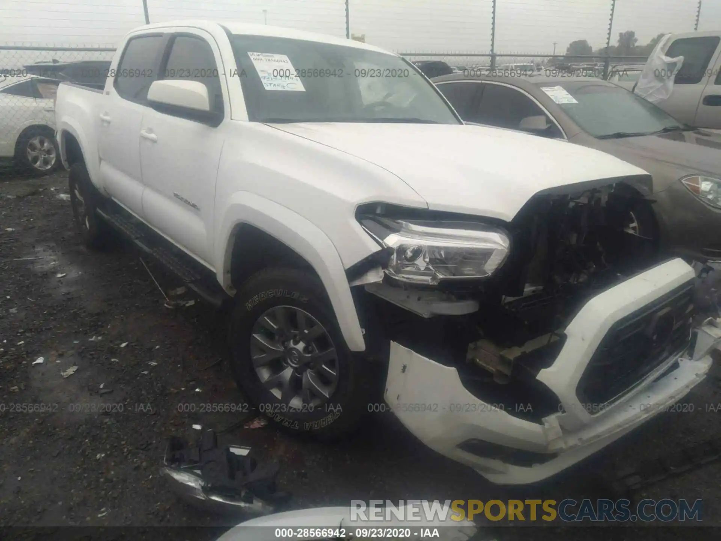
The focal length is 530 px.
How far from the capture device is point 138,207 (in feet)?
12.1

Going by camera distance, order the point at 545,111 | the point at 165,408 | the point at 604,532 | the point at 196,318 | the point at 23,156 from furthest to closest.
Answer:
the point at 23,156
the point at 545,111
the point at 196,318
the point at 165,408
the point at 604,532

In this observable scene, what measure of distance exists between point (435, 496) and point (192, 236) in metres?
1.86

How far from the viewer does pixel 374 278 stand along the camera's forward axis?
186 cm

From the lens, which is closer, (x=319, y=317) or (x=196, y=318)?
(x=319, y=317)

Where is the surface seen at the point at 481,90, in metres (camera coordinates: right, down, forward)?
(1.26, -1.87, 5.49)

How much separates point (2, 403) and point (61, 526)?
1080 mm

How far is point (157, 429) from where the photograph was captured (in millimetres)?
2641

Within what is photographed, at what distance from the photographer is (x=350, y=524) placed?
158 centimetres

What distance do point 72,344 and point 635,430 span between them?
3.37m

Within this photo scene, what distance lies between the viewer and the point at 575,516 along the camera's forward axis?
2.21 m

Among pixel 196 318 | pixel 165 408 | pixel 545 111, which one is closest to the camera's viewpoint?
pixel 165 408

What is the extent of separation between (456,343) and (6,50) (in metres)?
9.06

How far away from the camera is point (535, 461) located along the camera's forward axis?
1992 millimetres

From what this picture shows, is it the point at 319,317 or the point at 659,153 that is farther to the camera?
the point at 659,153

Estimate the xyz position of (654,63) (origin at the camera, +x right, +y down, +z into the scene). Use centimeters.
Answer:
(389, -273, 696)

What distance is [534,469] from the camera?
1936 mm

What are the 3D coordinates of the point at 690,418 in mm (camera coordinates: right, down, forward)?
(1772, 795, 2830)

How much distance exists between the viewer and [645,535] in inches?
83.4

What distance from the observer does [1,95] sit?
25.9ft

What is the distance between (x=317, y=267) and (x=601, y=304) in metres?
1.03

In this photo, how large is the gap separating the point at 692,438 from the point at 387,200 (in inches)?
82.5

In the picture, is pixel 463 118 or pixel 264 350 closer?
pixel 264 350
